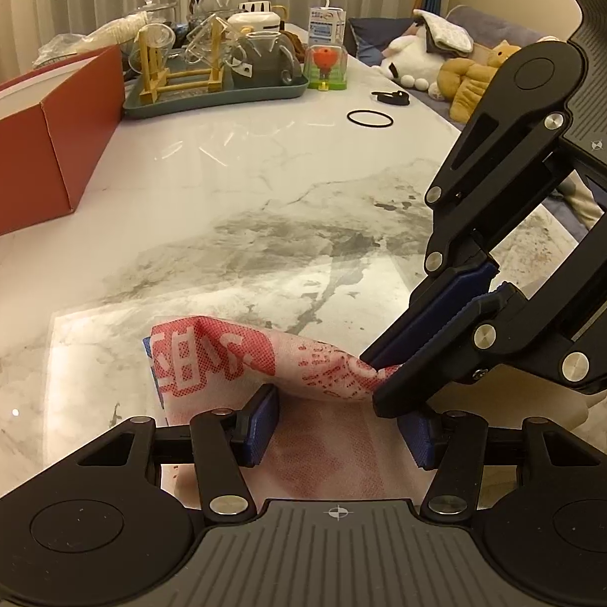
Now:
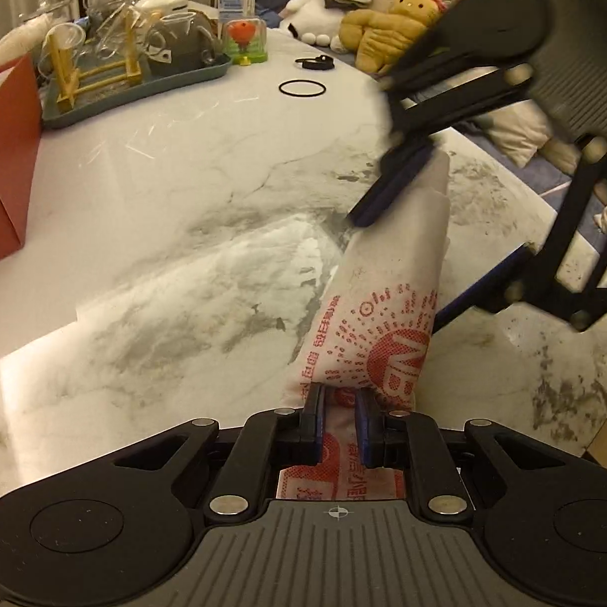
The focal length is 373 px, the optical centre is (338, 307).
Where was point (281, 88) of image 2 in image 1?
[350, 116]
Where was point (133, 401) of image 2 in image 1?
[114, 362]
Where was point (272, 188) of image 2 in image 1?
[308, 203]
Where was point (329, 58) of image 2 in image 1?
[405, 94]
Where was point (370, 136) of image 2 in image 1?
[422, 171]
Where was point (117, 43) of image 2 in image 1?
[205, 51]
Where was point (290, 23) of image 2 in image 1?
[391, 63]
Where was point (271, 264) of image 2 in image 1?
[280, 272]
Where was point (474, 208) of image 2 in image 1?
[511, 255]
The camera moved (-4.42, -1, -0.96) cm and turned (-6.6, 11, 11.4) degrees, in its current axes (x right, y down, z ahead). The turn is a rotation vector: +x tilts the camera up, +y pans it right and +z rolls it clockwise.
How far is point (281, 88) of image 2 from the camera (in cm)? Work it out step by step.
Match in image 1: (350, 116)
Lens distortion: too large to triangulate
Depth by eye ≈ 38.2 cm
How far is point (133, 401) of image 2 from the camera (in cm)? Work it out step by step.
Match in image 1: (114, 362)
Lens distortion: too large to triangulate
Depth by eye ≈ 16.5 cm
